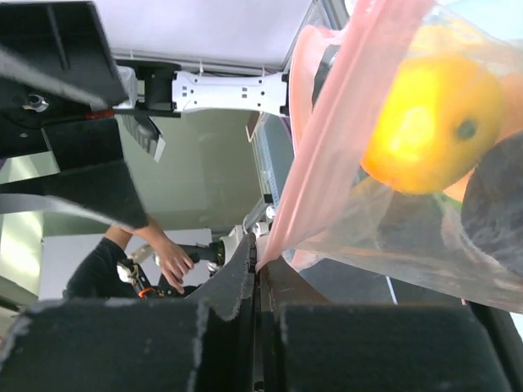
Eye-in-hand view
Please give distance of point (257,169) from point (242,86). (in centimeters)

56.0

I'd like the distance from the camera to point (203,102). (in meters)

0.535

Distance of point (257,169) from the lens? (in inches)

41.7

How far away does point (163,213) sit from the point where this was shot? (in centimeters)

213.8

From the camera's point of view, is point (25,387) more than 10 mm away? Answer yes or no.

yes

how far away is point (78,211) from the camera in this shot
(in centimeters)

23.5

